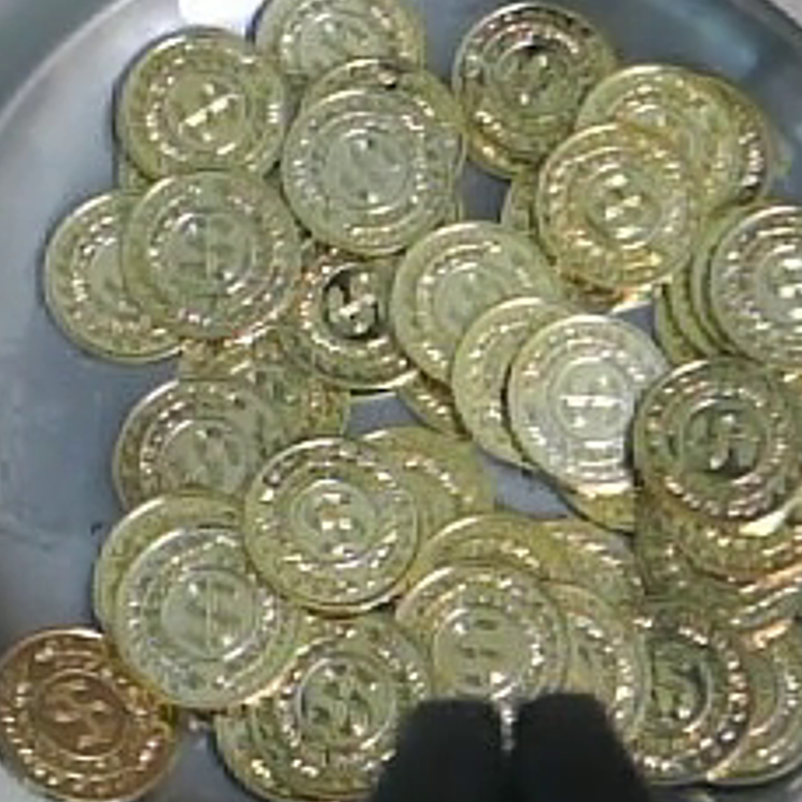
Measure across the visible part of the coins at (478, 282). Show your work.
Physical size ≈ 3.3 cm
Edges: (395, 333), (536, 249)
Apparent size = sqrt((536 - 395)^2 + (333 - 249)^2) = 164 px
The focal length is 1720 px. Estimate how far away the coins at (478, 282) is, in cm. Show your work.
Distance from the camera = focal length * physical size / apparent size = 1720 * 3.3 / 164 = 34.6 cm
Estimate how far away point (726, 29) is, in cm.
35.4
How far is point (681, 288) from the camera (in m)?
0.34
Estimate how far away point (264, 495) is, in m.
0.32
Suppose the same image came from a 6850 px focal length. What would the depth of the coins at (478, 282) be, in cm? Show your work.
Distance from the camera = focal length * physical size / apparent size = 6850 * 3.3 / 164 = 137.8 cm
